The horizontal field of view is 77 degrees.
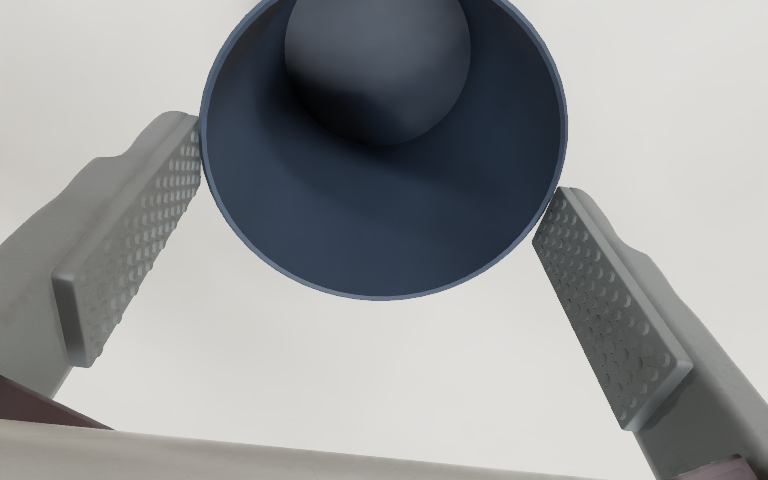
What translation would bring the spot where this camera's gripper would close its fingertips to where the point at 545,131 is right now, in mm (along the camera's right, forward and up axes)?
(48, -4, 15)

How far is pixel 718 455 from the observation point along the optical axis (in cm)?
8.2

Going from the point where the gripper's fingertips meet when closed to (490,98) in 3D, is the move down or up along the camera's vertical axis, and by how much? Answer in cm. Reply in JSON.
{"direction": "up", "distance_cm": 4.1}

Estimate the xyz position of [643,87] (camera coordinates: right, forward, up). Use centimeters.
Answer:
(13.1, 24.5, 7.7)

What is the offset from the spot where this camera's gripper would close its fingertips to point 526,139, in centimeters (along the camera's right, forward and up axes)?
(4.7, 1.1, 1.6)

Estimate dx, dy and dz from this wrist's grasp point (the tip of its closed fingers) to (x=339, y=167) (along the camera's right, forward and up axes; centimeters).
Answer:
(-2.0, 7.7, 1.7)

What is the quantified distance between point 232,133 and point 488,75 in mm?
107

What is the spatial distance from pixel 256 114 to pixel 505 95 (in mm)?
91

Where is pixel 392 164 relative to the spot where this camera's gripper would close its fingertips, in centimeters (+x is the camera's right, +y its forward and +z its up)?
(0.5, 8.7, 2.0)

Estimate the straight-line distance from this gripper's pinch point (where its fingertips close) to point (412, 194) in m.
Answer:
0.064

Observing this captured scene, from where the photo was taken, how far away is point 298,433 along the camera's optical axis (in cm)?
40.4

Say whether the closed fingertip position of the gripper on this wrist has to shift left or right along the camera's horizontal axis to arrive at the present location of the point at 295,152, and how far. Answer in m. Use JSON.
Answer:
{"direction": "left", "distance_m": 0.037}

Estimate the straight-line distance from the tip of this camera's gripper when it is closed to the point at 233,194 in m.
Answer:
0.045

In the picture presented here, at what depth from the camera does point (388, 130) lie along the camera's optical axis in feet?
0.802

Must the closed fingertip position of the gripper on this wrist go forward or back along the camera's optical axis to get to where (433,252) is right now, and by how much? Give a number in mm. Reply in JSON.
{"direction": "forward", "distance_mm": 28}

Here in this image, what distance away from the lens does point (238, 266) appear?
0.302 m

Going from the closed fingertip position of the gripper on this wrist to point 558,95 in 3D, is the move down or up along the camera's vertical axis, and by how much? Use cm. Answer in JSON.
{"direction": "up", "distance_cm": 2.0}

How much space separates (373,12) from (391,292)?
129 millimetres

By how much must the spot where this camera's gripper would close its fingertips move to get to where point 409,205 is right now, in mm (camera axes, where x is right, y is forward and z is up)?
(11, 56, -2)

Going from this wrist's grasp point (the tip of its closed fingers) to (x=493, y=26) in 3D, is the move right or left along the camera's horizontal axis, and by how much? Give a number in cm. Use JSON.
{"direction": "right", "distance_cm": 3.7}
